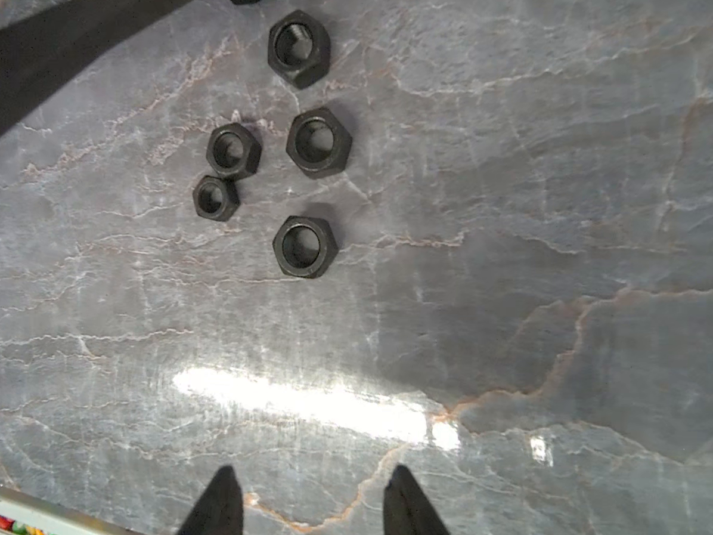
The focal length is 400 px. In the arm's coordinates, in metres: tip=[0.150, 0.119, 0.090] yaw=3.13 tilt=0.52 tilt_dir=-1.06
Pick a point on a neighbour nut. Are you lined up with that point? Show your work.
Neighbour nut: pixel (232, 148)
Spot straight below the gripper: (359, 391)
Gap right in the image ≈ -0.058 m
Gap up in the image ≈ 0.098 m
Image right, in the arm's axes = (cos(yaw), sin(yaw)) = (cos(3.13), sin(3.13)) = (-1.000, 0.012)
Image up, in the arm's axes = (-sin(yaw), cos(yaw)) = (-0.012, -1.000)
Move = gap right × image right + gap up × image up = -0.058 × (-1.000, 0.012) + 0.098 × (-0.012, -1.000) = (0.057, -0.099) m
Target = tip + move = (0.150, 0.119) + (0.057, -0.099) = (0.207, 0.020) m
Distance to move = √(0.057² + (-0.099)²) = 0.114 m
Lined up (within 0.02 m)? 0.114 ≥ 0.02, so no
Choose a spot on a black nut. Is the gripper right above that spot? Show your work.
Black nut: pixel (303, 240)
Spot straight below the gripper: (359, 391)
Gap right in the image ≈ -0.024 m
Gap up in the image ≈ 0.060 m
Image right, in the arm's axes = (cos(yaw), sin(yaw)) = (cos(3.13), sin(3.13)) = (-1.000, 0.012)
Image up, in the arm's axes = (-sin(yaw), cos(yaw)) = (-0.012, -1.000)
Move = gap right × image right + gap up × image up = -0.024 × (-1.000, 0.012) + 0.060 × (-0.012, -1.000) = (0.023, -0.060) m
Target = tip + move = (0.150, 0.119) + (0.023, -0.060) = (0.173, 0.059) m
Distance to move = √(0.023² + (-0.060)²) = 0.064 m
Lined up (within 0.02 m)? 0.064 ≥ 0.02, so no
